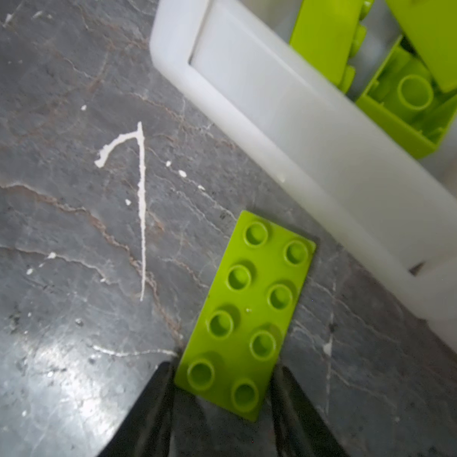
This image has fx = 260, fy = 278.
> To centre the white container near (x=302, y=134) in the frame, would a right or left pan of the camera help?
Right
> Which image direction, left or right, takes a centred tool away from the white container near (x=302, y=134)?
Left
